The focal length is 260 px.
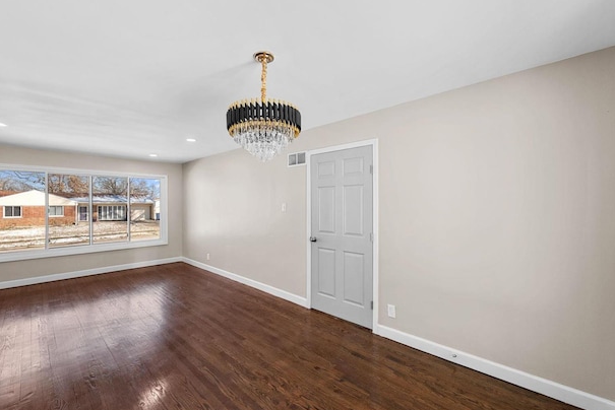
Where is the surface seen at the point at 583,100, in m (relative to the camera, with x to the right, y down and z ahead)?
(1.96, -0.74, 1.85)

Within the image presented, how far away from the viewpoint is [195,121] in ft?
10.8

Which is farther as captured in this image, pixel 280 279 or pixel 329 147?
pixel 280 279

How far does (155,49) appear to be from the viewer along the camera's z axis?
5.79 ft

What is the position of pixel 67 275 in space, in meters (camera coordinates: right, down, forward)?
(-4.66, 1.37, 5.11)

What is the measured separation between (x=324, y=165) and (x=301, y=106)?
0.90 meters

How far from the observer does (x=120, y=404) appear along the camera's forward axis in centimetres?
194

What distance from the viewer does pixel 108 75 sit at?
2.12 m

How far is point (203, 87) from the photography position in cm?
236

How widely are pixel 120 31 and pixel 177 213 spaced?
18.5ft

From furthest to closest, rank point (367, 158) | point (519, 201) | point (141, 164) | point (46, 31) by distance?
point (141, 164), point (367, 158), point (519, 201), point (46, 31)

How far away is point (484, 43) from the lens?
1.72m

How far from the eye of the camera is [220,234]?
5391 mm

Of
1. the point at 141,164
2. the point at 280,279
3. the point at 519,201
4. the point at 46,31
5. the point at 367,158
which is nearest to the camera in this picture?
the point at 46,31

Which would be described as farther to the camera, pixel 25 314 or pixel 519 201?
pixel 25 314

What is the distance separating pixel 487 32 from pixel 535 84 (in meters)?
0.79

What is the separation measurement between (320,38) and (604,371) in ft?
9.62

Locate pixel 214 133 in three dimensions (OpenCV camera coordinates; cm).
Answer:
(-136, -106, 385)

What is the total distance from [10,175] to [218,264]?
3.90 meters

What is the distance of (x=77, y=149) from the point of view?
15.9 ft

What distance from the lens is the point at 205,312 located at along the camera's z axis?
11.6 feet

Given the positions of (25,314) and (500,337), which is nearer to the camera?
(500,337)

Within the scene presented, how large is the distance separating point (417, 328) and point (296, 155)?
2612mm
